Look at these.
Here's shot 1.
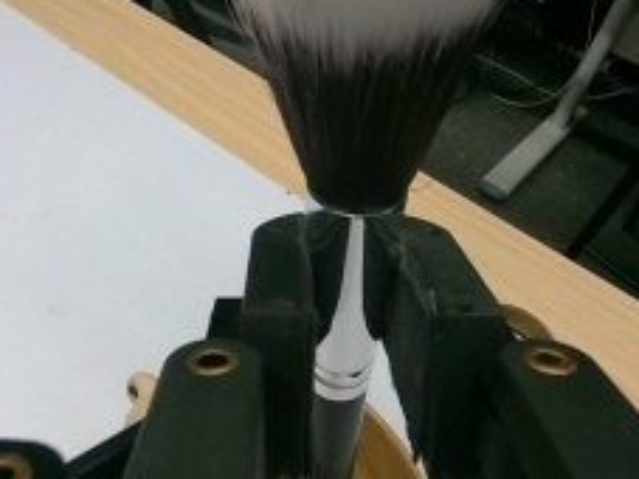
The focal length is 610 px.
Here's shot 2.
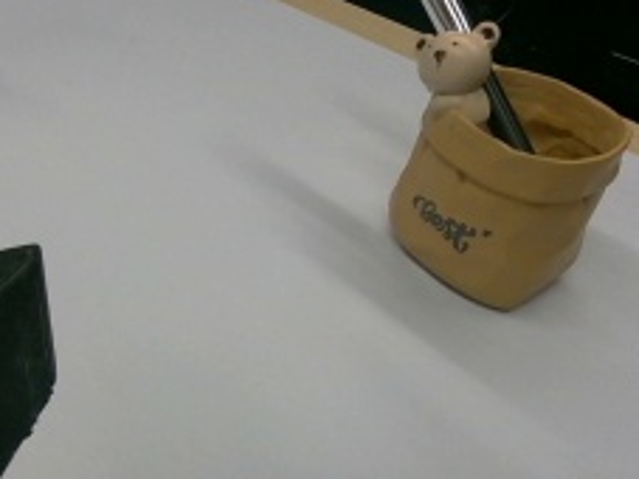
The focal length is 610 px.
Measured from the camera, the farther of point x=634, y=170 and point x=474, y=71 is point x=634, y=170.
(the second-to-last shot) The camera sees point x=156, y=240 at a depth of 12 in.
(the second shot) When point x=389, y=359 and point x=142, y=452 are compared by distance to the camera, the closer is point x=142, y=452.
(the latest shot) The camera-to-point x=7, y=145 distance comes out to 13 in.
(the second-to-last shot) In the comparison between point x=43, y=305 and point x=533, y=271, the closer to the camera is point x=43, y=305.
